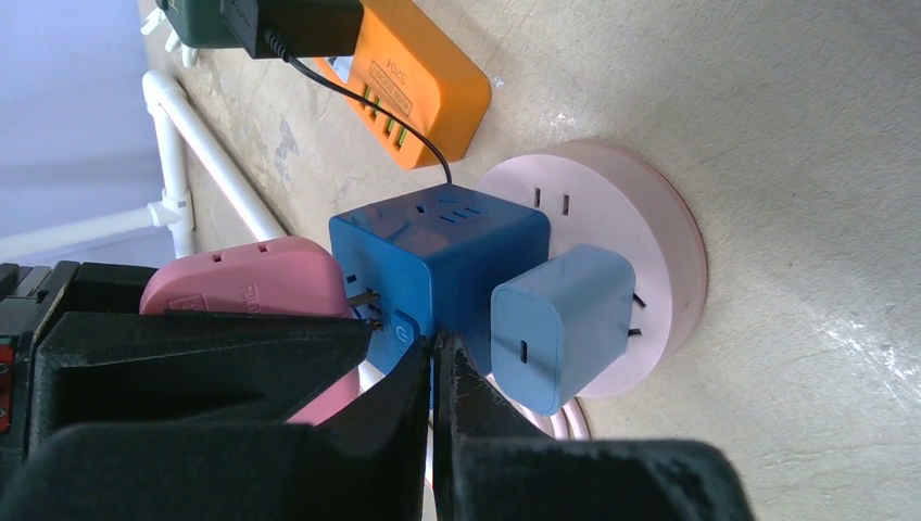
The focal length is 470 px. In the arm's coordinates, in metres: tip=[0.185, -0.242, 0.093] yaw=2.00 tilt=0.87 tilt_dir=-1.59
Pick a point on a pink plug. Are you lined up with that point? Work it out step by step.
Pink plug: at (276, 277)
Where the gripper would land if lowered vertically: (474, 323)
Error right in the picture ~ -0.033 m
Error up in the picture ~ 0.023 m
Picture right, in the arm's axes = (cos(yaw), sin(yaw)) = (cos(2.00), sin(2.00)) = (-0.416, 0.909)
Picture up, in the arm's axes = (-sin(yaw), cos(yaw)) = (-0.909, -0.416)
Move = error right * picture right + error up * picture up = -0.033 * (-0.416, 0.909) + 0.023 * (-0.909, -0.416) = (-0.007, -0.040) m
Target = tip + move = (0.185, -0.242) + (-0.007, -0.040) = (0.178, -0.282) m
Distance to move = sqrt((-0.007)**2 + (-0.040)**2) = 0.041 m
Lined up (within 0.02 m)? 0.041 >= 0.02, so no
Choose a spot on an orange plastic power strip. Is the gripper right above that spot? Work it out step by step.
Orange plastic power strip: at (411, 71)
Where the gripper would land if lowered vertically: (474, 323)
Error right in the picture ~ -0.082 m
Error up in the picture ~ 0.069 m
Picture right, in the arm's axes = (cos(yaw), sin(yaw)) = (cos(2.00), sin(2.00)) = (-0.416, 0.909)
Picture up, in the arm's axes = (-sin(yaw), cos(yaw)) = (-0.909, -0.416)
Move = error right * picture right + error up * picture up = -0.082 * (-0.416, 0.909) + 0.069 * (-0.909, -0.416) = (-0.029, -0.103) m
Target = tip + move = (0.185, -0.242) + (-0.029, -0.103) = (0.156, -0.345) m
Distance to move = sqrt((-0.029)**2 + (-0.103)**2) = 0.107 m
Lined up (within 0.02 m)? 0.107 >= 0.02, so no
